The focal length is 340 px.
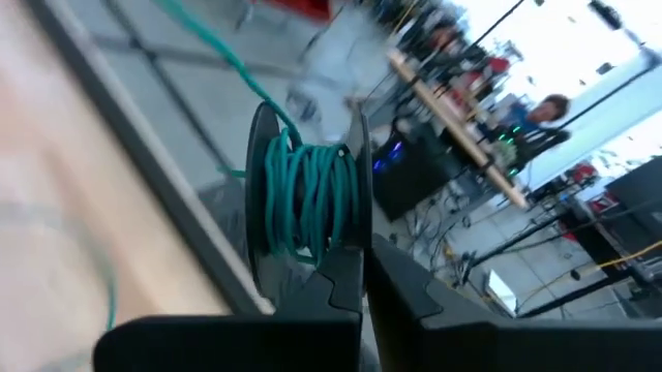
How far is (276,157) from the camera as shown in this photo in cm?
12.1

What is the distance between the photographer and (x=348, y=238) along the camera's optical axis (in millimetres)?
107

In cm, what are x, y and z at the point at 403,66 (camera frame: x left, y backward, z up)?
(-43.5, -202.9, 74.0)

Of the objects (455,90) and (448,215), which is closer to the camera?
(455,90)

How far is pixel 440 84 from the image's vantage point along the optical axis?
2.220 metres

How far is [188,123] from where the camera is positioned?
5.263 feet

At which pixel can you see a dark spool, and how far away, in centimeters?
(305, 196), 11.3 centimeters

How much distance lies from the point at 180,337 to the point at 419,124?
239.0 centimetres

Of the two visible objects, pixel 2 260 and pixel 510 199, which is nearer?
pixel 2 260

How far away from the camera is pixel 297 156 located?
4.66 inches

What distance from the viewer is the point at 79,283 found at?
0.240 metres

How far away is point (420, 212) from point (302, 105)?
1.225m

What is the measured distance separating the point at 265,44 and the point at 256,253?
298.7cm

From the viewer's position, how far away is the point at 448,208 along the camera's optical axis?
2.482 m

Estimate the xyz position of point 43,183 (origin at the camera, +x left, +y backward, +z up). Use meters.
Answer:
(0.231, -0.264, 0.004)

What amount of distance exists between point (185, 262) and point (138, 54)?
1739 mm

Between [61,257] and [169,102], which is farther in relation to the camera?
[169,102]

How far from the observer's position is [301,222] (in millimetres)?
114
